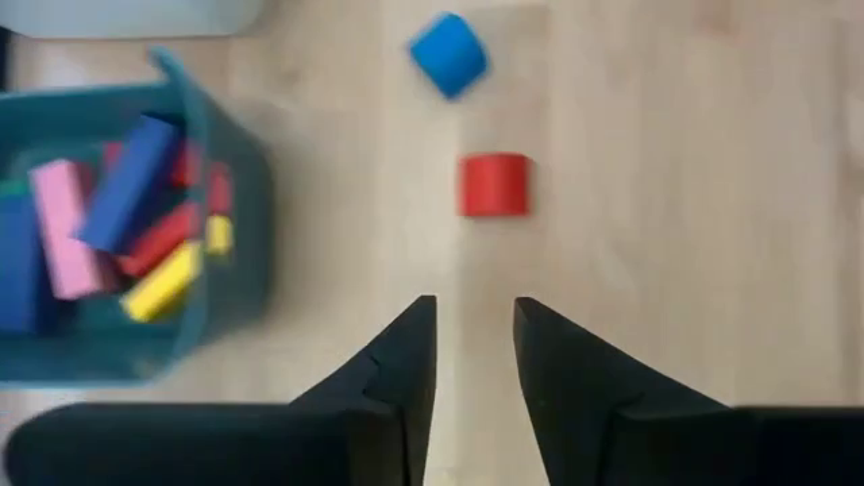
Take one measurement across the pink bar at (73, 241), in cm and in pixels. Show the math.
Physical size ≈ 7.5 cm
Edge pixels: (55, 161), (86, 294)
Size in the image = √((86 − 55)² + (294 − 161)²) = 137 px
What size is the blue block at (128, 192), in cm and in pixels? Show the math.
Physical size ≈ 7.3 cm
Edge pixels: (101, 248), (164, 121)
Size in the image = √((164 − 101)² + (248 − 121)²) = 142 px
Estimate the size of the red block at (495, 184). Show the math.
Physical size ≈ 3.4 cm
Edge pixels: (461, 184), (528, 184)
Size in the image = 528 − 461 = 67 px
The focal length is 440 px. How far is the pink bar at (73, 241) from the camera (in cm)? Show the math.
Depth = focal length × physical size ÷ size in the image = 440 × 7.5 ÷ 137 = 24.1 cm
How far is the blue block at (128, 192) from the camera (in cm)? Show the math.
Depth = focal length × physical size ÷ size in the image = 440 × 7.3 ÷ 142 = 22.6 cm
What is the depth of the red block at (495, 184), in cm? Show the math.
Depth = focal length × physical size ÷ size in the image = 440 × 3.4 ÷ 67 = 22.3 cm
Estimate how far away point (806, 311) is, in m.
0.211
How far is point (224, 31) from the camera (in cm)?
25.3
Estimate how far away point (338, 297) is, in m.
0.245
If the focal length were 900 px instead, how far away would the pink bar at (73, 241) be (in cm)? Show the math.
Depth = focal length × physical size ÷ size in the image = 900 × 7.5 ÷ 137 = 49.3 cm
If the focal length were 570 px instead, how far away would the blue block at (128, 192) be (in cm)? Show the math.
Depth = focal length × physical size ÷ size in the image = 570 × 7.3 ÷ 142 = 29.3 cm
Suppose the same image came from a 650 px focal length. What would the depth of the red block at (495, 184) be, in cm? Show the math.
Depth = focal length × physical size ÷ size in the image = 650 × 3.4 ÷ 67 = 33.0 cm
